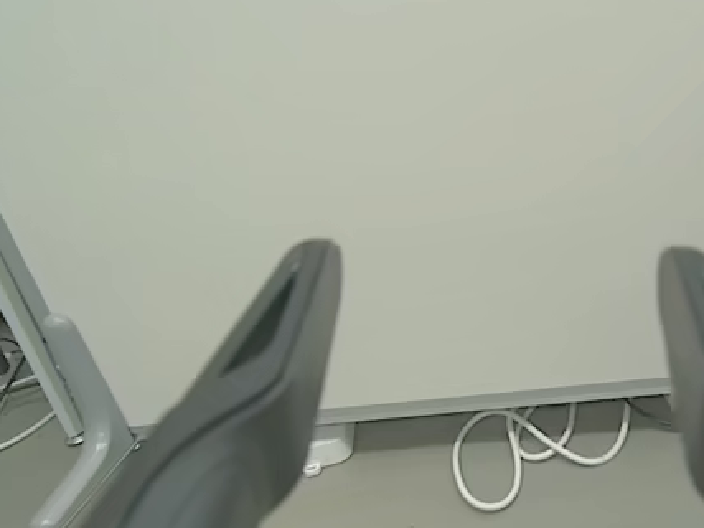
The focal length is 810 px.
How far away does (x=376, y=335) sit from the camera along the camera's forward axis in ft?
2.871

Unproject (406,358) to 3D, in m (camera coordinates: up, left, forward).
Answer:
(-0.102, -0.058, 0.876)

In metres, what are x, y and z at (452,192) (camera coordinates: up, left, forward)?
(0.068, -0.094, 0.763)

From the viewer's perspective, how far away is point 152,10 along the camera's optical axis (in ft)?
2.529

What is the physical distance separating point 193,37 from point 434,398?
442 mm

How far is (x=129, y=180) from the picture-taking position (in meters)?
0.873

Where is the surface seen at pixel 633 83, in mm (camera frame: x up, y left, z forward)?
(154, -238, 657)

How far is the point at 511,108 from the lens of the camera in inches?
27.67

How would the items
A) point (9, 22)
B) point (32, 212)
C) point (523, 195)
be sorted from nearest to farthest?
point (523, 195) < point (9, 22) < point (32, 212)

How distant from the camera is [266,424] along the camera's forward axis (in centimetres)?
8.6

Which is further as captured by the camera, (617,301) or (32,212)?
(32,212)

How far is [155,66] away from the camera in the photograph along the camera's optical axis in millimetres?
798

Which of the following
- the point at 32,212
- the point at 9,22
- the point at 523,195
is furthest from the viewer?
the point at 32,212

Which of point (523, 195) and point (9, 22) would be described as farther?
point (9, 22)

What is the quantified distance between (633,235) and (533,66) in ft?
0.606

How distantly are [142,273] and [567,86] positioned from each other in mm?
504

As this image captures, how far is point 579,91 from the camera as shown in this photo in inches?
26.65

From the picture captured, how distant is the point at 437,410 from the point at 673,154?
38.6 centimetres

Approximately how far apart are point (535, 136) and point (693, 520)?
38.7cm

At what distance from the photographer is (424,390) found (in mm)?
890

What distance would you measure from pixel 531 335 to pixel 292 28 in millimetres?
377

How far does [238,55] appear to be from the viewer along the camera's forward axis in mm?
765
